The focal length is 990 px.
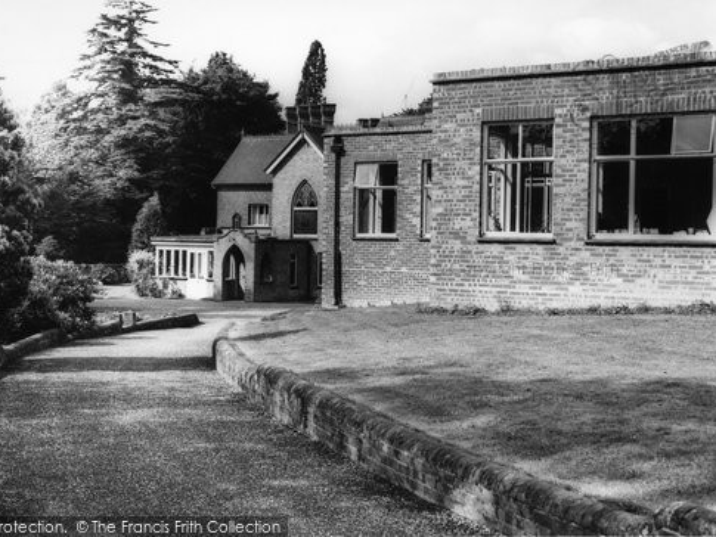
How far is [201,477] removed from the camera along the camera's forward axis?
7756 millimetres

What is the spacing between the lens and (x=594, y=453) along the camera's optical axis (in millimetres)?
6816

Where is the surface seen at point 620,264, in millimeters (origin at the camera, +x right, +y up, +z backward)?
(4502, 63, -17030)

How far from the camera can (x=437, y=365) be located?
1159cm

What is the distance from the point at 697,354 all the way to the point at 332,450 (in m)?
4.89

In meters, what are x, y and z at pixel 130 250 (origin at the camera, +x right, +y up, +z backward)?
(-12.95, 1.05, -55.77)

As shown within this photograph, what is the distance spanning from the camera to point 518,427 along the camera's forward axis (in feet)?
25.7

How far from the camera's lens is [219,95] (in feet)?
194

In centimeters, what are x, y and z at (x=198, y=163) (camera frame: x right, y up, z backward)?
(-1008, 667, -6201)

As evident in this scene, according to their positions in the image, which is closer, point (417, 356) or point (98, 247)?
point (417, 356)

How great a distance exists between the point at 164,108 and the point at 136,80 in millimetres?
18640

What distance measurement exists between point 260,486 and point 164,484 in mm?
737

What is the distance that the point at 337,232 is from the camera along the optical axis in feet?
89.1

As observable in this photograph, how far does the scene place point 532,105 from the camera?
17.8 m

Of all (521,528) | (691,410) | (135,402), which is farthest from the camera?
(135,402)

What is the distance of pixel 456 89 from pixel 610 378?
32.1ft

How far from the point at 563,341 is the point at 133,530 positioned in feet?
26.1

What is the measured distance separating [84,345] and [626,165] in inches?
451

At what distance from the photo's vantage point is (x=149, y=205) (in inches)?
2219

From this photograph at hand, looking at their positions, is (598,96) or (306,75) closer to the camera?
(598,96)

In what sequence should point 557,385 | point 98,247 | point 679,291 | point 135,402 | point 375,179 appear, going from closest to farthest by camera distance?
point 557,385 < point 135,402 < point 679,291 < point 375,179 < point 98,247

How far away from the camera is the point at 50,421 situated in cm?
1034

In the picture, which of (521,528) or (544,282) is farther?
(544,282)
